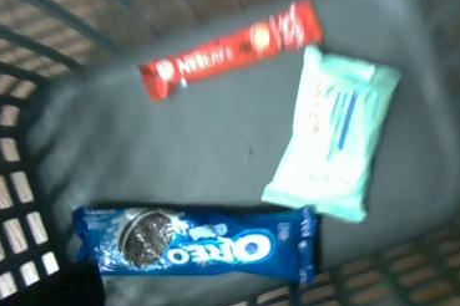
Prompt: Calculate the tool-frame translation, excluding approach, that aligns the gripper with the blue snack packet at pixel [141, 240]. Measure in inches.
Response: Aligning the claw with the blue snack packet at pixel [141, 240] in the gripper's frame takes 4.9 inches to the left and 5.8 inches down.

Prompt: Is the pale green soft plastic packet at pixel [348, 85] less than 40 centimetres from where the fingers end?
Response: yes

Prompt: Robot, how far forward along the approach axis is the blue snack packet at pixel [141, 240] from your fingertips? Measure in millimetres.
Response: I'd say 190 millimetres.

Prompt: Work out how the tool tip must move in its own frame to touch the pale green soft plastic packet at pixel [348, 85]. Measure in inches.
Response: In the end effector's frame, the offset from the fingertips to the pale green soft plastic packet at pixel [348, 85] is 1.8 inches to the right, 1.2 inches down and 9.5 inches forward.

